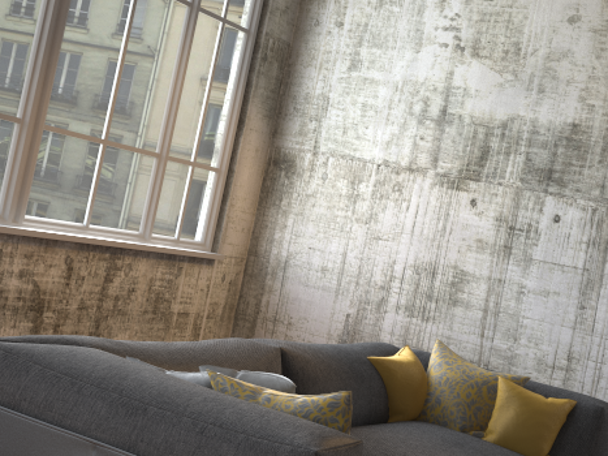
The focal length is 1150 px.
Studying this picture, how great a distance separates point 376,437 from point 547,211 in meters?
3.59

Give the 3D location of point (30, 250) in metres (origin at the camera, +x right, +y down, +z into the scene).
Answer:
(-1.59, 0.13, 6.72)

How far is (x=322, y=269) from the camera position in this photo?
851cm

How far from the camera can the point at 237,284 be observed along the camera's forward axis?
28.8 feet

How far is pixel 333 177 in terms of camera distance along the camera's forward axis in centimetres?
853

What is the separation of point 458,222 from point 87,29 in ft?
9.46

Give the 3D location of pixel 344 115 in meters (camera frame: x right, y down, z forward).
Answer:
(0.30, -0.84, 8.54)

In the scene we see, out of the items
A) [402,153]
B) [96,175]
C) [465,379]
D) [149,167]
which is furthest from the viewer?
[402,153]

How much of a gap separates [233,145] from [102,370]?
5308mm

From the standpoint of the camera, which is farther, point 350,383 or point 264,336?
point 264,336

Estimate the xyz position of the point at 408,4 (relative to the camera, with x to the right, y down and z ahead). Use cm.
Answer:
(76, -163, 837)

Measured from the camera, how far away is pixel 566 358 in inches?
300

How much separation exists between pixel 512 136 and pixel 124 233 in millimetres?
2716

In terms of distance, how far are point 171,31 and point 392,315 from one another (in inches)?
99.0

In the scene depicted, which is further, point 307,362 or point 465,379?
point 465,379

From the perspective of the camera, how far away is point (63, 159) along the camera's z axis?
22.7 ft

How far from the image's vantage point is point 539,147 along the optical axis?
7.82 m

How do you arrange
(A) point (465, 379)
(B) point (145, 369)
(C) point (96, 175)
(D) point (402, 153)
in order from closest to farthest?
(B) point (145, 369) → (A) point (465, 379) → (C) point (96, 175) → (D) point (402, 153)

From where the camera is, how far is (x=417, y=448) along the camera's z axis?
14.7 ft

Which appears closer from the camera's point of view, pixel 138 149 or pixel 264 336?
pixel 138 149

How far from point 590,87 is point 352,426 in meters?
3.78

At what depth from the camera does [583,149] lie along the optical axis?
767 cm

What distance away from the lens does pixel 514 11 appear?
7985 mm
